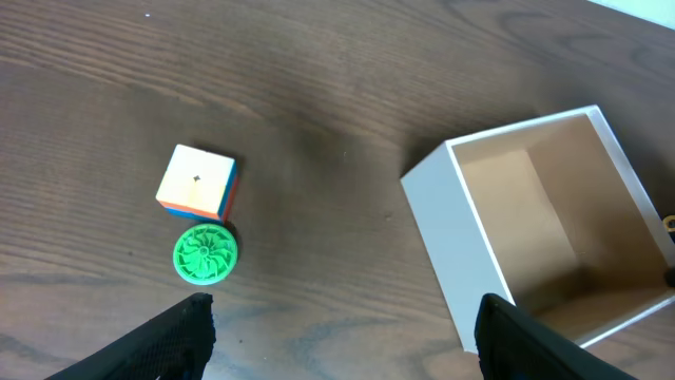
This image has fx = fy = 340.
| camera range to pixel (402, 246) | 0.358 m |
| camera range to pixel (49, 191) | 0.298 m |
| camera range to pixel (372, 279) | 0.340 m |
| camera range to pixel (540, 213) | 0.406 m |
